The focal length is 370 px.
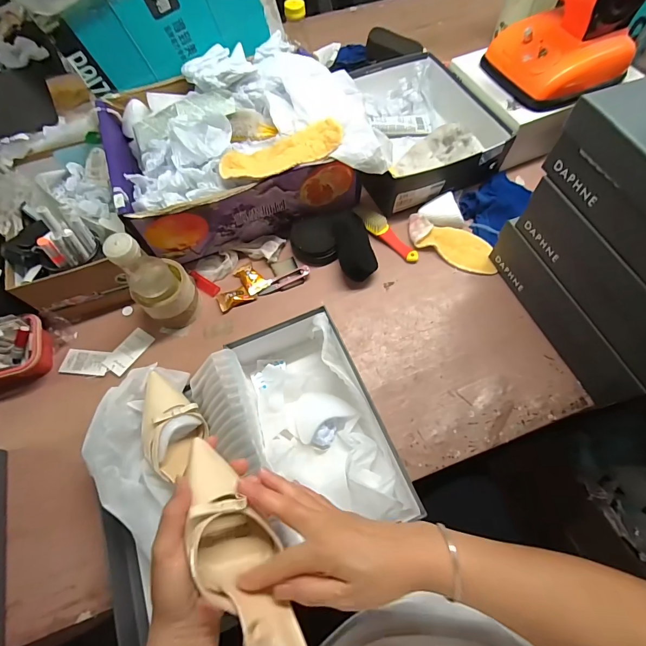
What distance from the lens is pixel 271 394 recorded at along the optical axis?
0.518 meters

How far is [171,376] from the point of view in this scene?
0.536 m

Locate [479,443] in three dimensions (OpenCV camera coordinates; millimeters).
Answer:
(225, 174, 527)

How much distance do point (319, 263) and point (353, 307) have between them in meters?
0.106

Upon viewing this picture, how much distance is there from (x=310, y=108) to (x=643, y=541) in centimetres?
102.9

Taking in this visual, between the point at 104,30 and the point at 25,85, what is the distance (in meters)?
0.179

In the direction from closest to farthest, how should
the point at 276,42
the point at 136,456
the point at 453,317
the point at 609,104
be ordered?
the point at 609,104 < the point at 136,456 < the point at 453,317 < the point at 276,42

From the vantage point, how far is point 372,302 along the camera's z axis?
2.079ft

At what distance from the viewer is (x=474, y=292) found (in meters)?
0.634

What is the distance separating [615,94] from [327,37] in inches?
31.74

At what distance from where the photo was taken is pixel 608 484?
789 millimetres

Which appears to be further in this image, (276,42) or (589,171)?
(276,42)

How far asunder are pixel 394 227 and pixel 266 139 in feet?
0.905

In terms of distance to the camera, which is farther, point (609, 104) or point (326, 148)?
point (326, 148)

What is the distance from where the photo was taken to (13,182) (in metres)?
0.600

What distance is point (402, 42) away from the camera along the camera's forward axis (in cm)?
79.4

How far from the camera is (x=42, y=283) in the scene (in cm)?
57.1

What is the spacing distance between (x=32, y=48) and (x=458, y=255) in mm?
827

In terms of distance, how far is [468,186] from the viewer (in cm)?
71.6

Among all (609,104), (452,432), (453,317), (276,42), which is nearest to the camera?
(609,104)

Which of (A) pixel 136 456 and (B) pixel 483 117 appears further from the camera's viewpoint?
(B) pixel 483 117

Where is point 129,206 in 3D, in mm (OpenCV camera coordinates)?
(-296, -179, 560)

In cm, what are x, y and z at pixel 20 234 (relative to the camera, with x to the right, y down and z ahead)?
(-49.7, -14.5, 60.0)
